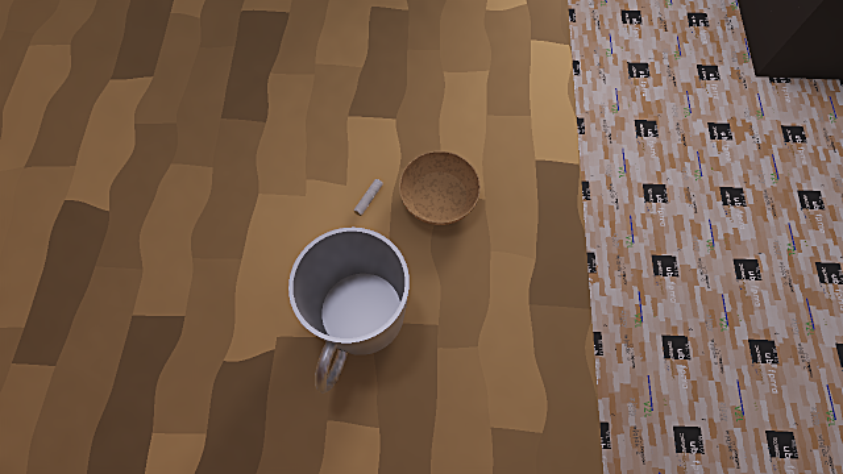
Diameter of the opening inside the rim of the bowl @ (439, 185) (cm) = 8.2
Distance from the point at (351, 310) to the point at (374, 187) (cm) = 13.7
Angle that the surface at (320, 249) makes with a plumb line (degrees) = 4
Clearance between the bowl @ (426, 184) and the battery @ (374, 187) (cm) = 2.7
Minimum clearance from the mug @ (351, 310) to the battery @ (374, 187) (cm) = 6.3
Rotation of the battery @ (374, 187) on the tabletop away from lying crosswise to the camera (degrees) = 60
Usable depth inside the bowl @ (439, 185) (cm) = 2.3
